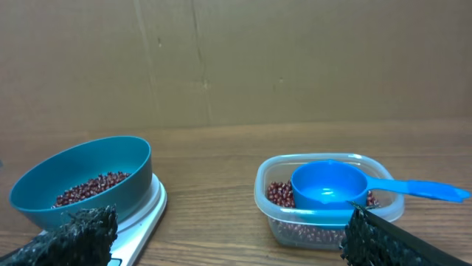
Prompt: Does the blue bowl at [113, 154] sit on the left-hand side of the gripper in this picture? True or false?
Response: true

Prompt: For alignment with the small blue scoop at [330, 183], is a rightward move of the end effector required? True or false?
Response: true

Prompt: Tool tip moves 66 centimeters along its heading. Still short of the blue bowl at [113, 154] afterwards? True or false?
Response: false

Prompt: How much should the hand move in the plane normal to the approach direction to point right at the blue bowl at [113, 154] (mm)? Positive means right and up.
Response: (-201, -126)

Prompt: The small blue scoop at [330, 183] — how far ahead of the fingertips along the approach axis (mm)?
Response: 194

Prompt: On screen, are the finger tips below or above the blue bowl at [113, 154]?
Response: below

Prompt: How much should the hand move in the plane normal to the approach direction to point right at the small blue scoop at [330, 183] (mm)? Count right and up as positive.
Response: (129, -127)

